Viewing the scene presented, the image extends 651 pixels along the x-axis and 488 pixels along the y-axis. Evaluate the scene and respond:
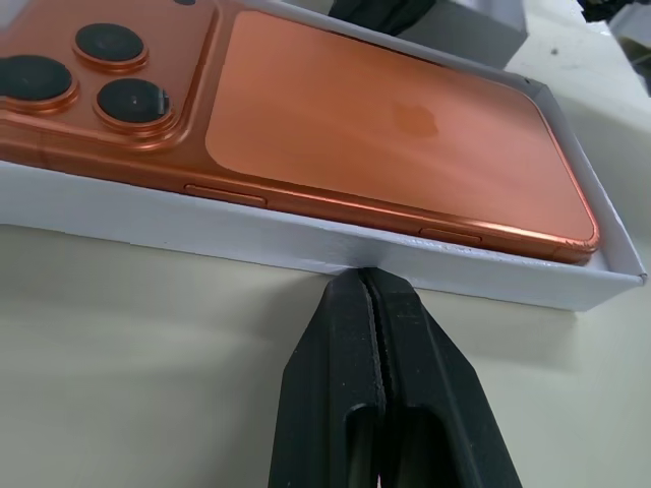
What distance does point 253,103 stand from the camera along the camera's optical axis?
0.100m

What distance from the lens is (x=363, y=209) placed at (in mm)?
89

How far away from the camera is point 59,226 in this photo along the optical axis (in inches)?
3.51

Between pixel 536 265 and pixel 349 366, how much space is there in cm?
6.3

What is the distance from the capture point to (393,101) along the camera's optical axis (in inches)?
4.74

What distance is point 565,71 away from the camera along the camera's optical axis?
0.849 feet

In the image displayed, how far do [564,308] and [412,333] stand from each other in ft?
0.288

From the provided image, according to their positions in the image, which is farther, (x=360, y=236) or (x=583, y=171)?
(x=583, y=171)

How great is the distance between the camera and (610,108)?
24.7cm

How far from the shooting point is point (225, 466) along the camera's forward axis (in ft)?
0.254

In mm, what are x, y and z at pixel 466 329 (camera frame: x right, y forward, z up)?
(39, 110, -23)

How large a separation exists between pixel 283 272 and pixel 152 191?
1.41 inches

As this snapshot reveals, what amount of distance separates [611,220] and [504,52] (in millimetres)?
103

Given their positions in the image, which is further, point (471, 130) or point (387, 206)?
point (471, 130)

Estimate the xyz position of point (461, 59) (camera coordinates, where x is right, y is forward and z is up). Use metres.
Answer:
(0.052, 0.153, 0.072)

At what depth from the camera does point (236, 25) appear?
117 millimetres

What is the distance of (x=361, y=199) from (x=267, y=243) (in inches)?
0.92

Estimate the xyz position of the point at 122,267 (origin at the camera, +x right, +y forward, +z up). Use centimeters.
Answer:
(-4.6, 9.2, -0.5)

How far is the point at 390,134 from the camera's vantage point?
10.9 cm

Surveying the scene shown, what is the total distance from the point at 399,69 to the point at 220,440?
0.397ft
